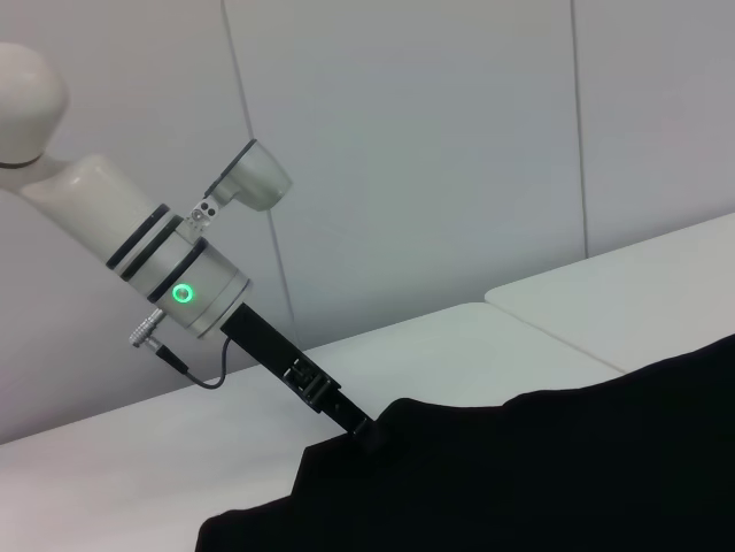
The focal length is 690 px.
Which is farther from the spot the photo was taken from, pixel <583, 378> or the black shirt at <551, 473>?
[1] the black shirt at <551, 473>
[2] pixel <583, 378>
2
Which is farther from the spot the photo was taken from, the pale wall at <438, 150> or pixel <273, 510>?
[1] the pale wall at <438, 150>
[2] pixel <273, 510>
1
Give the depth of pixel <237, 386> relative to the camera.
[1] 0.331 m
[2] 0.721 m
2
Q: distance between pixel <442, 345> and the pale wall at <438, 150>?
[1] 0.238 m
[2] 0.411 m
1
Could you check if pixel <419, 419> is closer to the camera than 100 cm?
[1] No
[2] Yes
2
